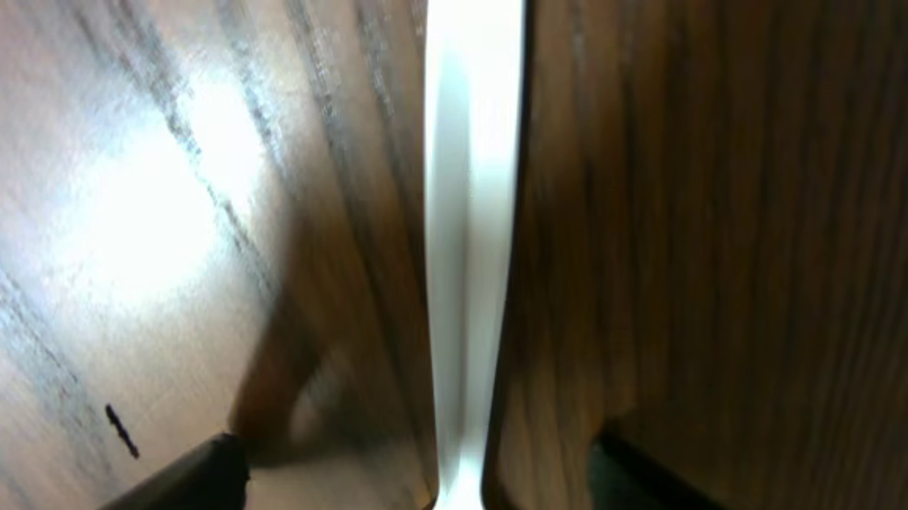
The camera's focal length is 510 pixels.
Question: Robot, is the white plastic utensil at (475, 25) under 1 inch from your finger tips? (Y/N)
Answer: N.

